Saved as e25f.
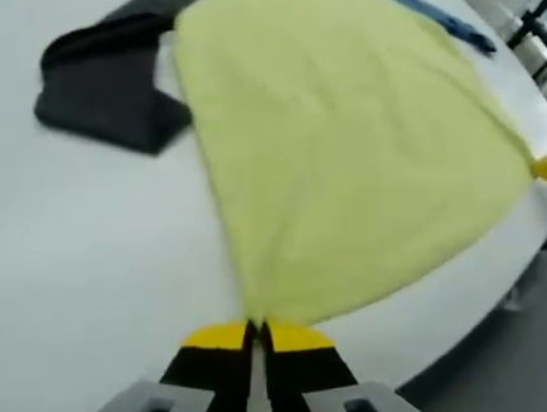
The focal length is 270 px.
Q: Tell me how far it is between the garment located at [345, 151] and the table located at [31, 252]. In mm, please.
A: approx. 206 mm
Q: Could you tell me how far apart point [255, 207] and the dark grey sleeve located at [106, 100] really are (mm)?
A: approx. 124 mm
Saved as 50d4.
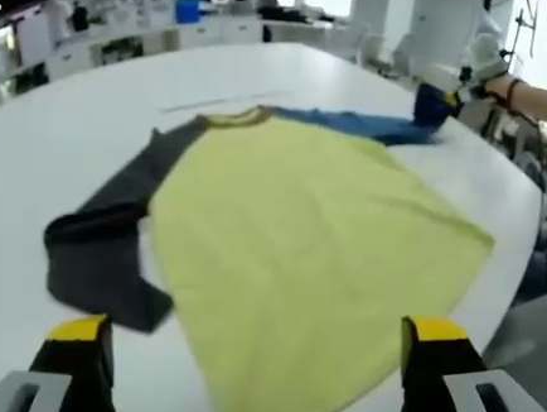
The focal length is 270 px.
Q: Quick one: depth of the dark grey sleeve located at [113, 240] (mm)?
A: approx. 227 mm
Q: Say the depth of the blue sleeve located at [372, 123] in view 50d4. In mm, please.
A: approx. 479 mm
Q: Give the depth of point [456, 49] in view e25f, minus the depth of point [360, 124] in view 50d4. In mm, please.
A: -206 mm
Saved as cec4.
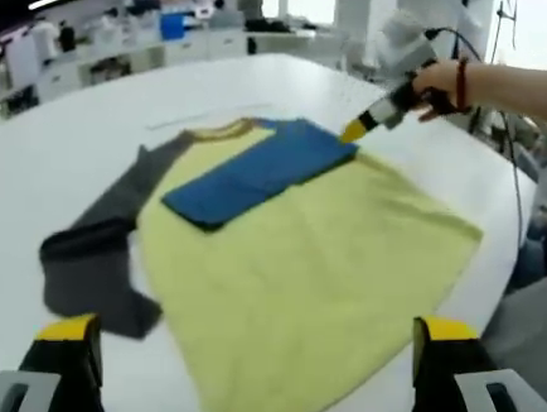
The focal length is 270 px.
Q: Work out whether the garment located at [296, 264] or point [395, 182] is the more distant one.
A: point [395, 182]
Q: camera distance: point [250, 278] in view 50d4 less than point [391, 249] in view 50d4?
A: yes
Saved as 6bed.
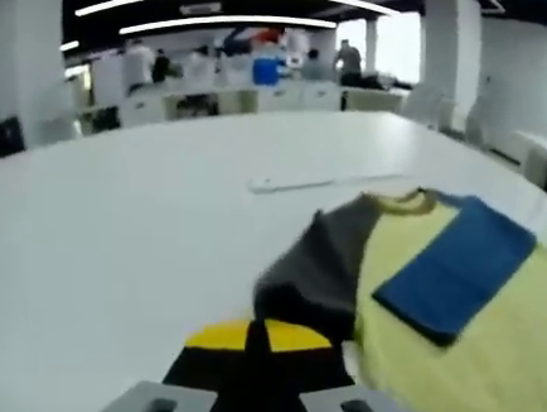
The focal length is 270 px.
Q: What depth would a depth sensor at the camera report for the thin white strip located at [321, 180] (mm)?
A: approx. 428 mm
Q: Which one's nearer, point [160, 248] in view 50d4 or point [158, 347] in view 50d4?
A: point [158, 347] in view 50d4
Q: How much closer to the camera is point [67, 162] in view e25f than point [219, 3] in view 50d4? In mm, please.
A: 3880 mm
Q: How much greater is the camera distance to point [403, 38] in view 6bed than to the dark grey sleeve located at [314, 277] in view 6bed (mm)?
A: approx. 4009 mm
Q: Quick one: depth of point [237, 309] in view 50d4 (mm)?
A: approx. 200 mm
